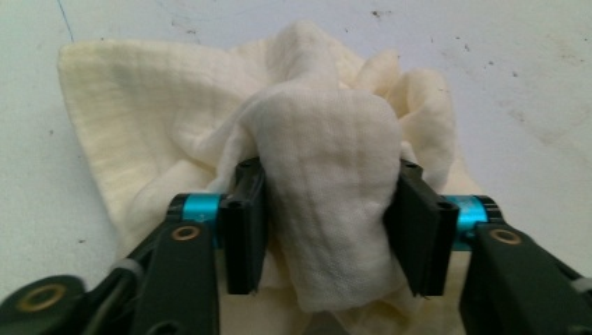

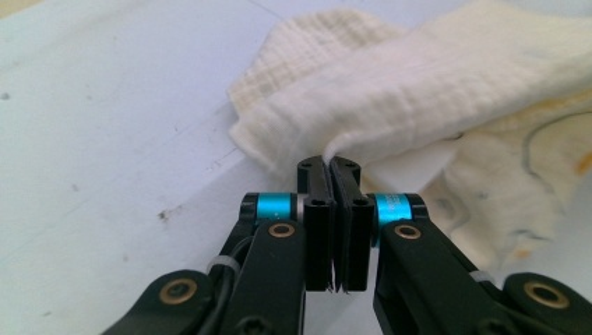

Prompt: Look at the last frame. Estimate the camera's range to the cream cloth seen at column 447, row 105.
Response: 5.1in

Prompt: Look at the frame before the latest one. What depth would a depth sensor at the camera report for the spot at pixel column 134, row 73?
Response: 4.2in

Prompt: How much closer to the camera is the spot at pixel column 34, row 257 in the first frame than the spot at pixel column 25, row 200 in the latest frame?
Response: 2.3in

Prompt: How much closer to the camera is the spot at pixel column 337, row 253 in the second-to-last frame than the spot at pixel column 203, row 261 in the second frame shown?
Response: 2.8in

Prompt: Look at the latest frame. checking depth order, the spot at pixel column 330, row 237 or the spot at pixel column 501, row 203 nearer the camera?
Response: the spot at pixel column 330, row 237

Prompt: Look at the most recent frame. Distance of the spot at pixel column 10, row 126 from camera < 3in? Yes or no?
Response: no

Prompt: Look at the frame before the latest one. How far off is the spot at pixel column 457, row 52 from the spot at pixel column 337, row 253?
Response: 6.2in

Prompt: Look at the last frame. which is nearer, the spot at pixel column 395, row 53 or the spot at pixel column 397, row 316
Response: the spot at pixel column 397, row 316

